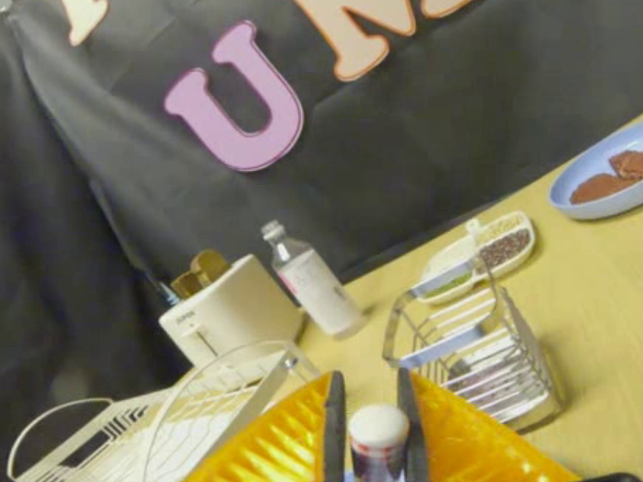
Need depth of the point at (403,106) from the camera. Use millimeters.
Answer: ~860 millimeters
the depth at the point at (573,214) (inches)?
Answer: ~17.6 inches
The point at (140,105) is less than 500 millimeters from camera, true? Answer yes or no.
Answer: no
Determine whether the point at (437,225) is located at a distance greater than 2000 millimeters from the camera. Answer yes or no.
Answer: no
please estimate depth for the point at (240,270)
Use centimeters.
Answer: ~71.8 centimeters
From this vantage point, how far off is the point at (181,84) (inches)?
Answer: ~40.2 inches
